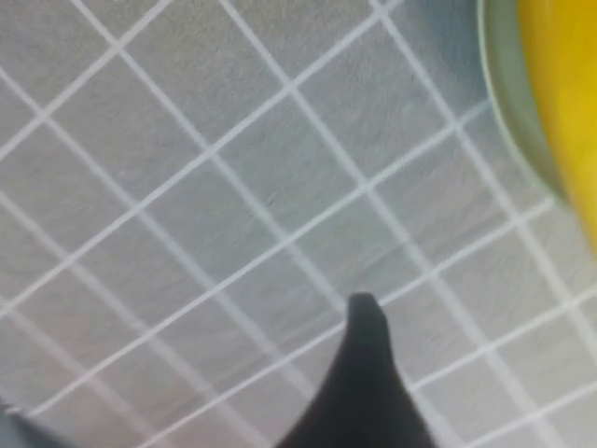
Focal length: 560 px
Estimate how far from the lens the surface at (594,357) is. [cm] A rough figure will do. I'd say 20 centimeters.
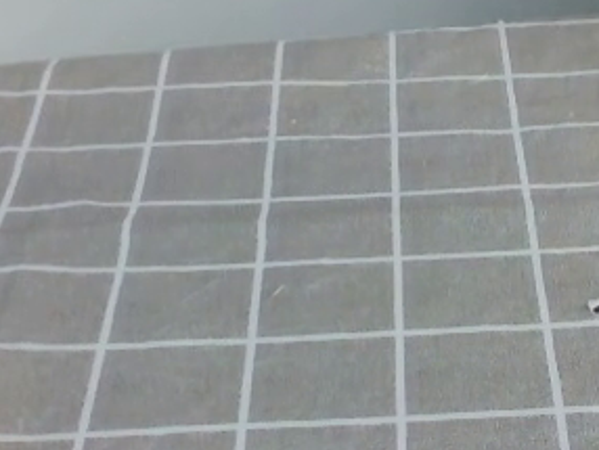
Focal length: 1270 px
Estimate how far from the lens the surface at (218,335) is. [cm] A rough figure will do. I'd say 43 centimeters.
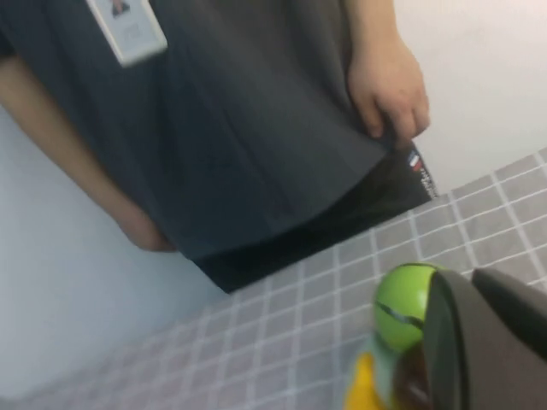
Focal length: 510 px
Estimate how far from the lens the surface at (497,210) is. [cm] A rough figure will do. I'd say 51 centimeters.
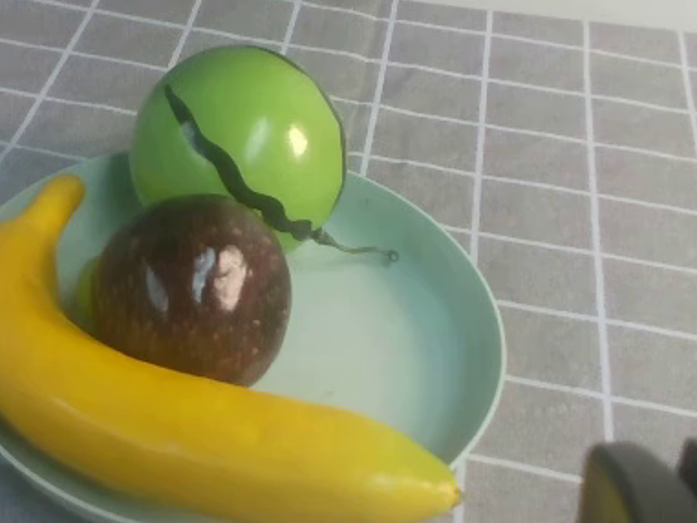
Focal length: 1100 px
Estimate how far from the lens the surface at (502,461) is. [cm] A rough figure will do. I'd say 36 centimeters.
